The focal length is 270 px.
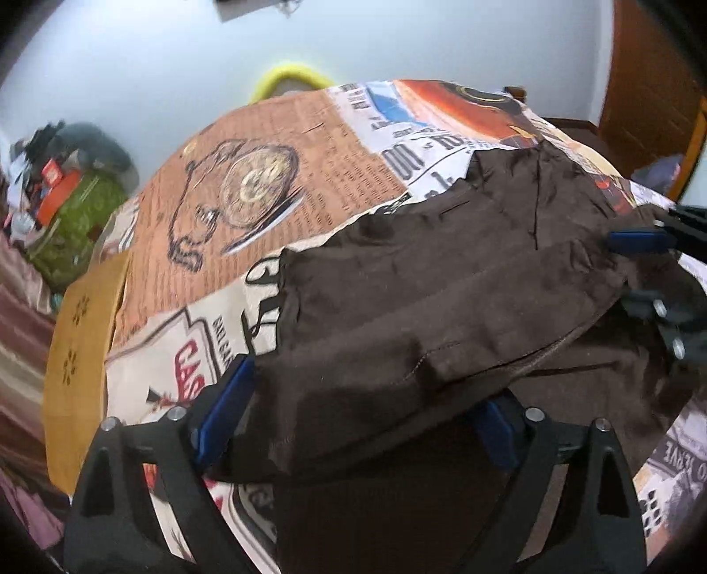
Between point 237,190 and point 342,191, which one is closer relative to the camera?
point 342,191

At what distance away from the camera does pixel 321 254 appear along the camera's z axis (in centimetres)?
18.7

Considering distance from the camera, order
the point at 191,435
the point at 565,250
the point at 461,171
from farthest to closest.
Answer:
the point at 461,171 → the point at 565,250 → the point at 191,435

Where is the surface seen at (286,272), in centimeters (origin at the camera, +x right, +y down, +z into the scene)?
(-4.7, -0.9, 18.6)

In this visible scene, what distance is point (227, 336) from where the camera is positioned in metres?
0.223

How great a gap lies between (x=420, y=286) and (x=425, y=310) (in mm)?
31

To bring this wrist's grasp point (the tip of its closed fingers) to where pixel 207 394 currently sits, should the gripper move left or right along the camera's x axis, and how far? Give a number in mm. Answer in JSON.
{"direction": "left", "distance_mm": 53}

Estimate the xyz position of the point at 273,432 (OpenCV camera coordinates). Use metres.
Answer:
(-0.040, 0.073, 0.116)

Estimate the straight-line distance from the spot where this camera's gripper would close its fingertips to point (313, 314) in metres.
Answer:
0.045

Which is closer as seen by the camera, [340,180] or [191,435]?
[191,435]

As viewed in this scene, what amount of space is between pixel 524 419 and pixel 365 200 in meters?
0.234

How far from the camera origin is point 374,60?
88.2 centimetres

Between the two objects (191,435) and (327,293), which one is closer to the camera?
(191,435)

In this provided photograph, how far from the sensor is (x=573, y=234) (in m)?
0.139

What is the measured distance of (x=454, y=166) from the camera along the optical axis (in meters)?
0.225

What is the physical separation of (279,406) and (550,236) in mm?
196

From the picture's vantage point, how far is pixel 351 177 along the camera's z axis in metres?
0.281

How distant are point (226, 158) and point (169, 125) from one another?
99.7 cm

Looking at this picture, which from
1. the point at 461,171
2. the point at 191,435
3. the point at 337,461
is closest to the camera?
the point at 191,435

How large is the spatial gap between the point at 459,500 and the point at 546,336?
84mm

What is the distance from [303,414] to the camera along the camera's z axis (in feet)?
0.378

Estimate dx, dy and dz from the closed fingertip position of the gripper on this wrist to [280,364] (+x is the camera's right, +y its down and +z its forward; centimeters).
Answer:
(-3.8, 0.6, 0.2)

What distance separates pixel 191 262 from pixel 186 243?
3.8 centimetres

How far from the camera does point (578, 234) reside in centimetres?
13.8

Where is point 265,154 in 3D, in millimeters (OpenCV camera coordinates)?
(-125, -185, 338)

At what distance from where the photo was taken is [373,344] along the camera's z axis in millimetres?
122

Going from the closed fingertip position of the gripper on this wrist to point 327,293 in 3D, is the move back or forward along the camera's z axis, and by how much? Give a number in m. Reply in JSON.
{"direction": "forward", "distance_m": 0.038}
